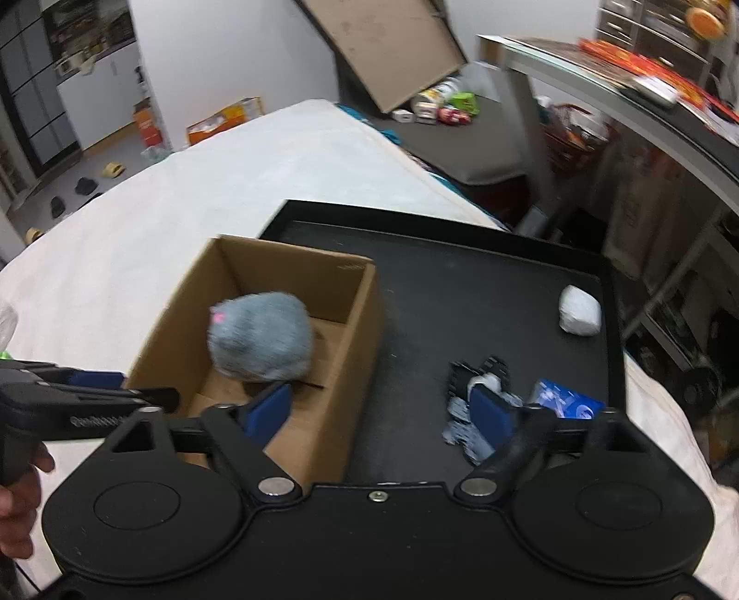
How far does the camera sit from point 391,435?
0.932 feet

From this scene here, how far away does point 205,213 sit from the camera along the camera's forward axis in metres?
0.480

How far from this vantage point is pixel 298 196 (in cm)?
48.7

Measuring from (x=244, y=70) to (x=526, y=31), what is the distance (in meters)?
1.247

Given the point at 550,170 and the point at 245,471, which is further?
the point at 550,170

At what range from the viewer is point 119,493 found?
1.70 inches

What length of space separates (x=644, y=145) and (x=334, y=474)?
726mm

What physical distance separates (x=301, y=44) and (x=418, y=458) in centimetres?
177.7

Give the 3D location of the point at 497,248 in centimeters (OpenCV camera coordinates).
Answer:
(14.1, -6.7, 39.0)

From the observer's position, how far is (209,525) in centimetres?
4.2

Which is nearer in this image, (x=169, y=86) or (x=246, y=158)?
(x=246, y=158)

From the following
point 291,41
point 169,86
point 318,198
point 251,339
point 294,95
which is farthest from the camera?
point 294,95

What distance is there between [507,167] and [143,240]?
0.654 metres

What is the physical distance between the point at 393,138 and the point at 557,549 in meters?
0.681

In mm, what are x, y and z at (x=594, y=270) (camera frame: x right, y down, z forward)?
(265, -43, 365)

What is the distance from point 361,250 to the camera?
0.410 meters

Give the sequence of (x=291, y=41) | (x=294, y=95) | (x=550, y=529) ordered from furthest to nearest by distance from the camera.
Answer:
(x=294, y=95), (x=291, y=41), (x=550, y=529)

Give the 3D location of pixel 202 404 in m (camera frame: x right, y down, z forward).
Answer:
(-0.169, 0.095, 0.290)

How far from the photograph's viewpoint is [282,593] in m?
0.032

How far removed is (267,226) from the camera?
39.8cm

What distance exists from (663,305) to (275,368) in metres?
0.720

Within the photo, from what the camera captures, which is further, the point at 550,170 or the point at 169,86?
the point at 169,86

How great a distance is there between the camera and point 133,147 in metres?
1.690
